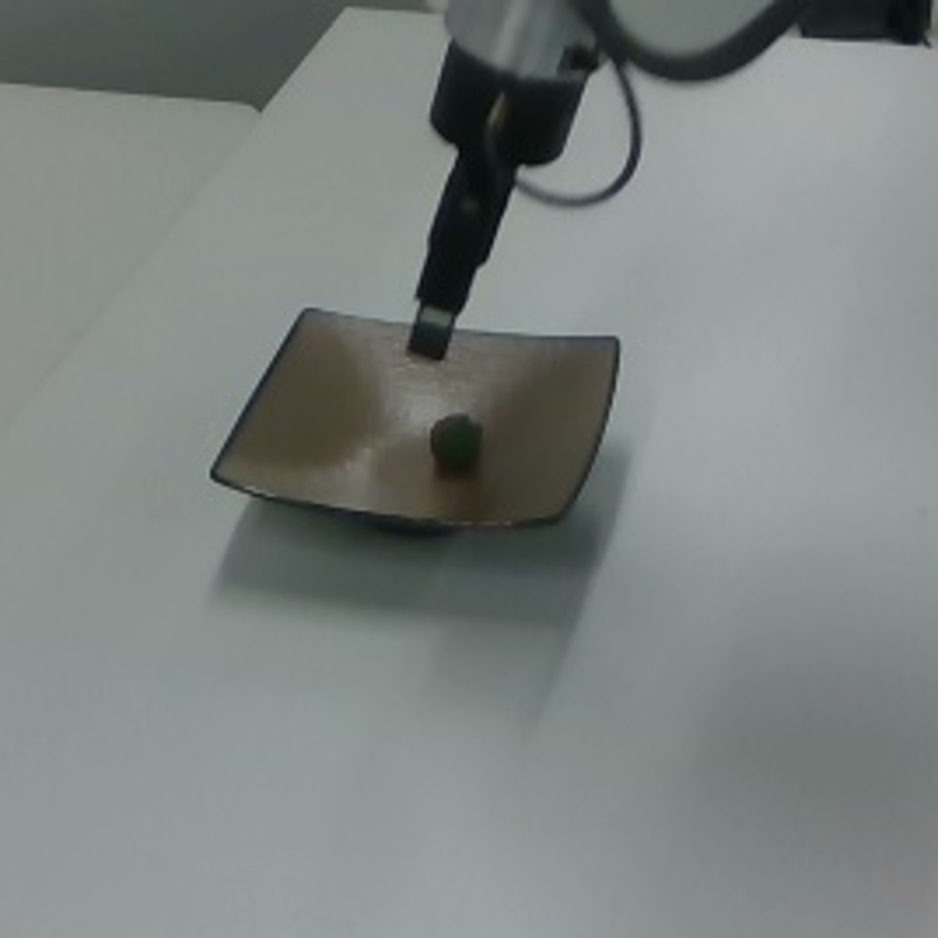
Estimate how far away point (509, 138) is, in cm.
110.1
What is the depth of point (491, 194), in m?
1.12
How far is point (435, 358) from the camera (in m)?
1.17
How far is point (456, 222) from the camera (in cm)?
110.1
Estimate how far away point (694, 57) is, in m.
0.94
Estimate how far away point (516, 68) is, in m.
1.07
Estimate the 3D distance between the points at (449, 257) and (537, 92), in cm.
9.3
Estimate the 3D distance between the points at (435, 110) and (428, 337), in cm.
12.1
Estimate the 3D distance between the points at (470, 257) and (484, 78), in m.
0.09
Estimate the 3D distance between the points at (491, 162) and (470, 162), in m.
0.01
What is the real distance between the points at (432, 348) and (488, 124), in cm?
12.7
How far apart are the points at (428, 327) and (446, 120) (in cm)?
11.0
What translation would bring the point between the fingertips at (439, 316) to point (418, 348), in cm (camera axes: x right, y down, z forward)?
-1.6, 2.3, -4.9
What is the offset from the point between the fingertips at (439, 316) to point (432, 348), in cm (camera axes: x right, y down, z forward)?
-0.9, 2.4, -5.2
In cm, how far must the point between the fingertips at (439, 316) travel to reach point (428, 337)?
5.9
